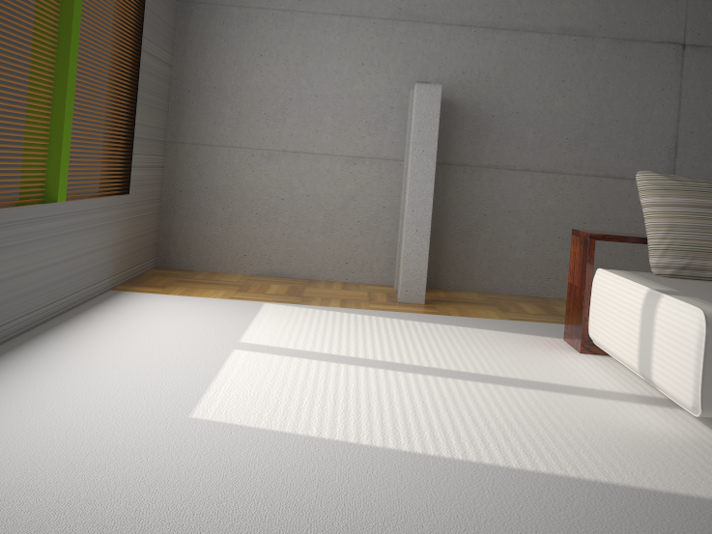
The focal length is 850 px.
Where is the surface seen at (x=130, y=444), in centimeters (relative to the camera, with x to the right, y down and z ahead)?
(-75, 59, 299)

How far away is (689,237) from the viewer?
477 cm

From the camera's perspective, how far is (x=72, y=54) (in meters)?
4.75

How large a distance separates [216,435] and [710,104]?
5875mm

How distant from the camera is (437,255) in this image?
24.5 ft

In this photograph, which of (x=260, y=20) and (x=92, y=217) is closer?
(x=92, y=217)

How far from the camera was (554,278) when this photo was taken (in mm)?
7489

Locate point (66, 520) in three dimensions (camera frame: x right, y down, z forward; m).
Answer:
(-0.76, 0.66, 2.37)

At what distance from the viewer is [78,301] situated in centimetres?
540

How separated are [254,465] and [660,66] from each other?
5.85 m

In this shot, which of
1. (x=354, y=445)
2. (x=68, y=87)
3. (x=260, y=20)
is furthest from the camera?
(x=260, y=20)

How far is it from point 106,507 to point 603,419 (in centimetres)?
215

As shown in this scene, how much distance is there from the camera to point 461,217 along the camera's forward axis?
292 inches

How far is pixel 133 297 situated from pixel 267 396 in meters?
2.45

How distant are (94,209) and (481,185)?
3372mm

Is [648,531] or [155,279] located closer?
[648,531]

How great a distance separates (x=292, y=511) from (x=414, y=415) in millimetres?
1129

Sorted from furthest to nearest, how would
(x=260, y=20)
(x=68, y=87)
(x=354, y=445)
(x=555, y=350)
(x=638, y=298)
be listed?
(x=260, y=20) → (x=555, y=350) → (x=68, y=87) → (x=638, y=298) → (x=354, y=445)

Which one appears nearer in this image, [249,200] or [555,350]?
[555,350]

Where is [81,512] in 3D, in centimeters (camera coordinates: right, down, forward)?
(-74, 66, 243)

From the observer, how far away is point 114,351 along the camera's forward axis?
169 inches

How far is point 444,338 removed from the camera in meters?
5.27

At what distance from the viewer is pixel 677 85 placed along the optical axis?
287 inches
